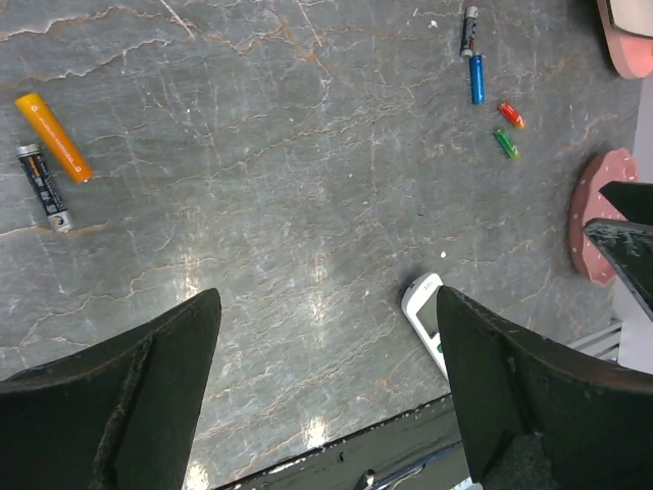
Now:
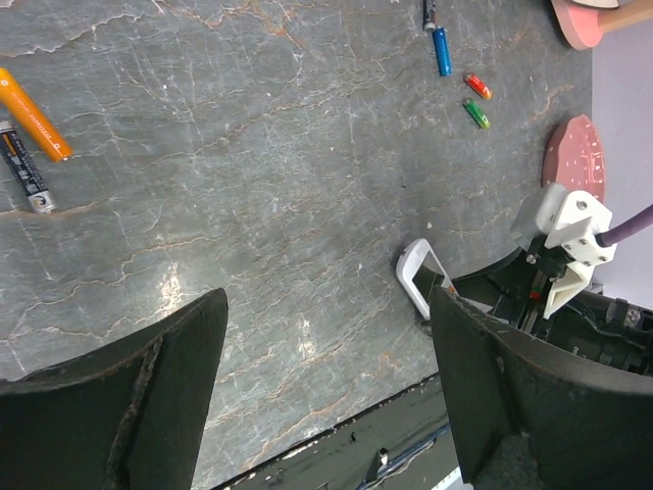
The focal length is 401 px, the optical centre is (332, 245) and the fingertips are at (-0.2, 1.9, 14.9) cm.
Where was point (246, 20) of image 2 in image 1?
[276, 45]
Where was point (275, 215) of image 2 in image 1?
[286, 240]
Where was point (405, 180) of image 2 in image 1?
[423, 208]
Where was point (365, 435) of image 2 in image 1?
[354, 456]
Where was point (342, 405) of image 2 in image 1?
[333, 426]
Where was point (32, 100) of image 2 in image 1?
[59, 123]
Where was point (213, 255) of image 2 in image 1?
[221, 276]
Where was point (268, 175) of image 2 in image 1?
[283, 199]
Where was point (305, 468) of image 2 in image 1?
[290, 483]
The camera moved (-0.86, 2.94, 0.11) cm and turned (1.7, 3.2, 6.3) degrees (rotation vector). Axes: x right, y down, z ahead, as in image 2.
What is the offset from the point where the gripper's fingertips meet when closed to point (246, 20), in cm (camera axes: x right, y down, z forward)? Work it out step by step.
Match in image 1: (276, 45)
Lens distortion: small
Corrected for the turn = (276, 45) rotated by (-1.7, -3.2, -6.3) degrees = (233, 66)
Shift in y = 66 - 20 = 46 px
Pixels from centre = 66 - 245 = -179 px
Depth = (focal length * move down - pixels from centre * move ahead) / shift = (401 * 2.94 - (-179) * 0.11) / 46 = (1178.94 - (-19.69)) / 46 = 1198.63 / 46 = 26.1 cm
Right of the camera ≈ -5.7 cm
Down from the camera ≈ -14.8 cm
Offset = (right, down, depth) - fingertips = (-5.7, -14.8, 26.1) - (-0.2, 1.9, 14.9) = (-5.5, -16.7, 11.2) cm
Between the fingers? no
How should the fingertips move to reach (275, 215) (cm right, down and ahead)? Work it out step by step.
Match in image 1: (286, 240)
Lens distortion: small
Corrected for the turn = (286, 240) rotated by (-1.7, -3.2, -6.3) degrees = (264, 258)
Shift in y = 258 - 215 = 43 px
Pixels from centre = 258 - 245 = 13 px
Depth = (focal length * move down - pixels from centre * move ahead) / shift = (401 * 2.94 - 13 * 0.11) / 43 = (1178.94 - 1.43) / 43 = 1177.51 / 43 = 27.4 cm
Right of the camera = (x - centre x) * depth / focal length = (275 - 332) * 27.4 / 401 = -3.9 cm
Down from the camera = (y - centre y) * depth / focal length = (215 - 245) * 27.4 / 401 = -2.0 cm
Offset = (right, down, depth) - fingertips = (-3.9, -2.0, 27.4) - (-0.2, 1.9, 14.9) = (-3.7, -3.9, 12.5) cm
Between the fingers? no
